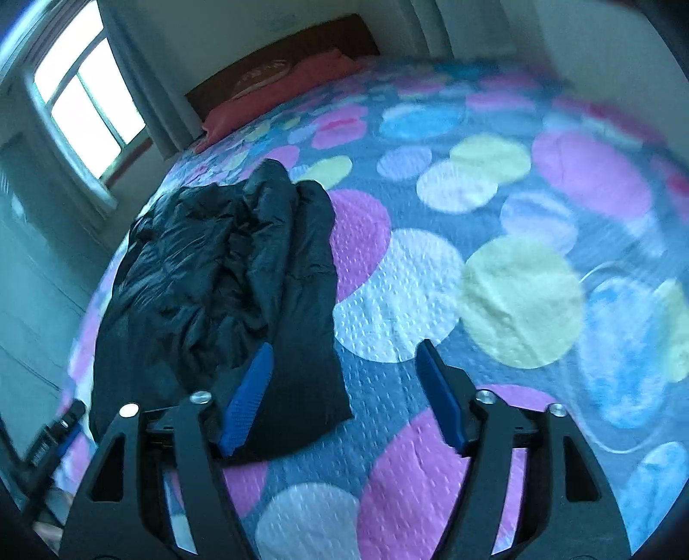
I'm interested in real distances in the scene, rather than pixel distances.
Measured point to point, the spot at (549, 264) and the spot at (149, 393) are 0.280 m apart.
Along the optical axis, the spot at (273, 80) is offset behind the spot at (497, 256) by 0.832 m.
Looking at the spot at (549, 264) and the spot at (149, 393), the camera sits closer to the spot at (149, 393).
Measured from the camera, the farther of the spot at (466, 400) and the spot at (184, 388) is the spot at (184, 388).
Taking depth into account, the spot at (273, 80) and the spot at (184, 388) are 1.412 m apart.
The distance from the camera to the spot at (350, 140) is 0.409 m.
